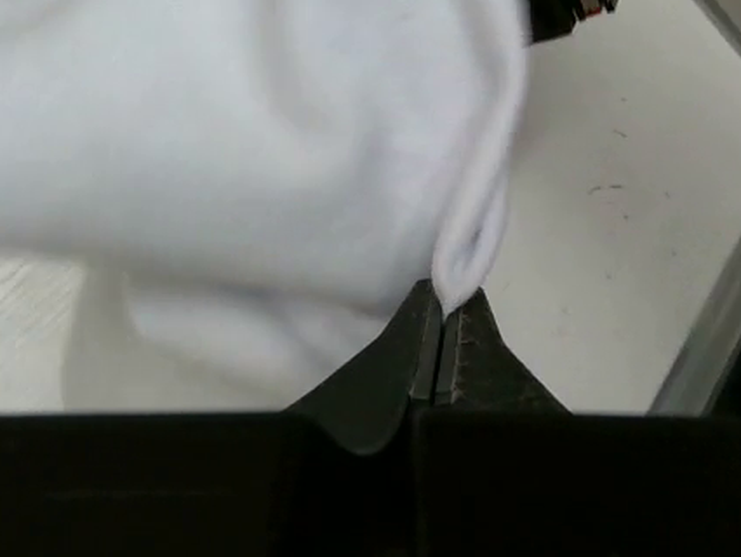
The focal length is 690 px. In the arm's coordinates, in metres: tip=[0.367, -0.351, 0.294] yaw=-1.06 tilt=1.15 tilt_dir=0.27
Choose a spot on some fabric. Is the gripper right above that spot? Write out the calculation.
Fabric: pixel (239, 94)
Where the gripper would land: (239, 337)
Error right in the image ≈ -0.041 m
Error up in the image ≈ 0.056 m
Image right, in the arm's axes = (cos(yaw), sin(yaw)) = (cos(-1.06), sin(-1.06)) = (0.489, -0.872)
Image up, in the arm's axes = (-sin(yaw), cos(yaw)) = (0.872, 0.489)
Move = error right × image right + error up × image up = -0.041 × (0.489, -0.872) + 0.056 × (0.872, 0.489) = (0.029, 0.063) m
New position = tip + move = (0.367, -0.351) + (0.029, 0.063) = (0.396, -0.288) m
Length of the move = √(0.029² + 0.063²) = 0.069 m
Lined up (within 0.02 m)? 0.069 ≥ 0.02, so no
